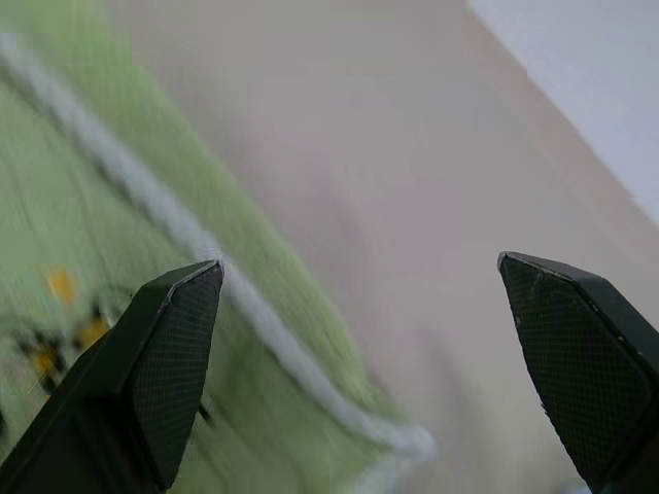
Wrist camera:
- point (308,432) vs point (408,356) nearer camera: Point (308,432)
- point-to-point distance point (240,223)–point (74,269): 5 centimetres
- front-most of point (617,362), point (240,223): Point (617,362)
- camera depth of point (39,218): 12 centimetres
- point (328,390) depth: 13 centimetres
